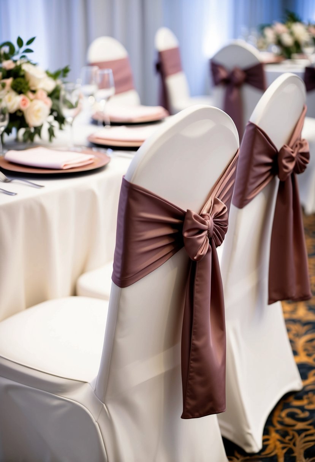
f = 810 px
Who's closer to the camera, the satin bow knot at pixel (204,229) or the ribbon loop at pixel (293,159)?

satin bow knot

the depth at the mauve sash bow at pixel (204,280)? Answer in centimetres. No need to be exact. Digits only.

162

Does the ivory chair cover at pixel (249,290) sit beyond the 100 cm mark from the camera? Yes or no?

yes

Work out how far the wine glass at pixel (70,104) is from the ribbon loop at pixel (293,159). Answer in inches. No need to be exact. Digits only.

24

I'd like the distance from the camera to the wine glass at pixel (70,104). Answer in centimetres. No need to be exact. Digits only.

212

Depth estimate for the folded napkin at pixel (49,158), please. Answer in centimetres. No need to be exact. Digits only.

198

